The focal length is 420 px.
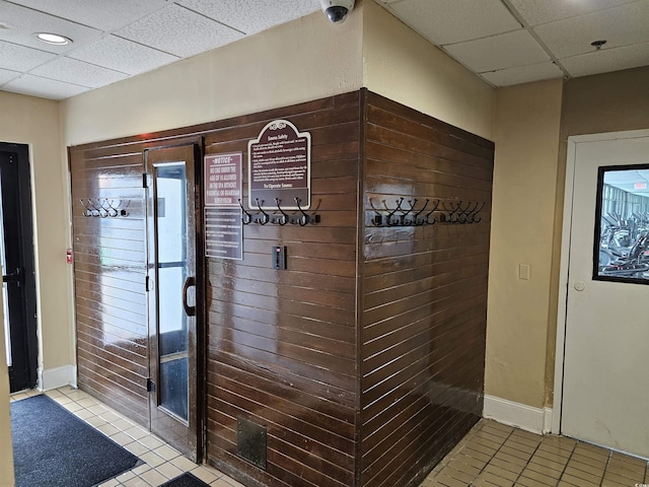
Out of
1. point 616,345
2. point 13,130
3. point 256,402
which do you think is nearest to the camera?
point 256,402

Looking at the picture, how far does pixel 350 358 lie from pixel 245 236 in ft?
2.93

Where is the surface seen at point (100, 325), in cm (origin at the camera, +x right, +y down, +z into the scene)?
(-183, 67, 347)

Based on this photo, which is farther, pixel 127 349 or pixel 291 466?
pixel 127 349

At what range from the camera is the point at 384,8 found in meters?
1.99

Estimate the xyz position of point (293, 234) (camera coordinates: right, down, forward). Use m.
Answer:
(-0.16, -0.04, 2.16)

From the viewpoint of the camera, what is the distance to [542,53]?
2510mm

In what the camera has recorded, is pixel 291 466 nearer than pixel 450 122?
Yes

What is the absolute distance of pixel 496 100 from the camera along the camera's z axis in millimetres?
3221

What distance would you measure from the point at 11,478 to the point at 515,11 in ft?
9.30

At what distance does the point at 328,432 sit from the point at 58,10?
243 cm

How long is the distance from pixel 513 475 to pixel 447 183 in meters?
1.85

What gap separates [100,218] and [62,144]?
0.94 meters

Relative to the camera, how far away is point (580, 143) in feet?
9.71

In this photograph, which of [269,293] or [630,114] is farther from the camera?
[630,114]

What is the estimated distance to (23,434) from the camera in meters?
3.03

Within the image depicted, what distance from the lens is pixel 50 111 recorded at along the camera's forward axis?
3727 millimetres

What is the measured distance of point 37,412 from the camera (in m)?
3.36

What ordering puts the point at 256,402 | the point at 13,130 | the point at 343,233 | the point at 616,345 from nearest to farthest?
the point at 343,233 < the point at 256,402 < the point at 616,345 < the point at 13,130

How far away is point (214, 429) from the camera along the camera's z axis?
2.64 metres

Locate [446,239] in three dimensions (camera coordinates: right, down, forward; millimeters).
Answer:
(773, -22, 2686)

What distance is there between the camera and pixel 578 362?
3039mm

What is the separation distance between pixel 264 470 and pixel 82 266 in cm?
241
